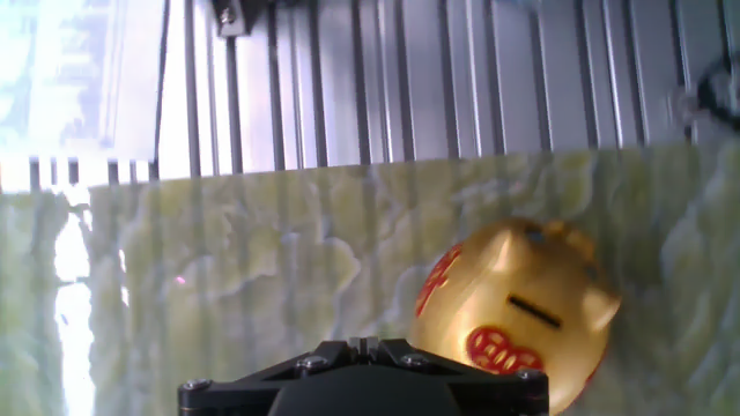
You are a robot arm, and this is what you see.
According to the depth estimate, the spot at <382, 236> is 18 inches from the camera.
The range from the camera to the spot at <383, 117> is 18 inches.
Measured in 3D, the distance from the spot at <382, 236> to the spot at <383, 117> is 4 inches.
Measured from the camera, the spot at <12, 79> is 20 inches away.
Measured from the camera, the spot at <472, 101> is 18 inches away.
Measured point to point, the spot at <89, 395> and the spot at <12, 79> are 12 inches apart.
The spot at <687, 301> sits 17 inches from the camera.
